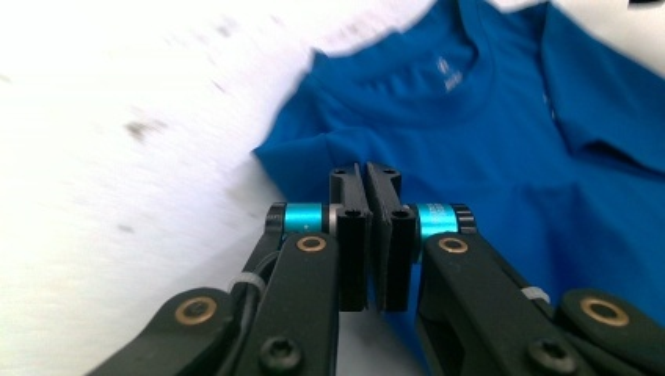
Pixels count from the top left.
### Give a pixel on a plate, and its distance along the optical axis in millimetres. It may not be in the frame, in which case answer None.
None

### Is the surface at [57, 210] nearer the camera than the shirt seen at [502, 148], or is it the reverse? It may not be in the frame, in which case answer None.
The surface at [57, 210]

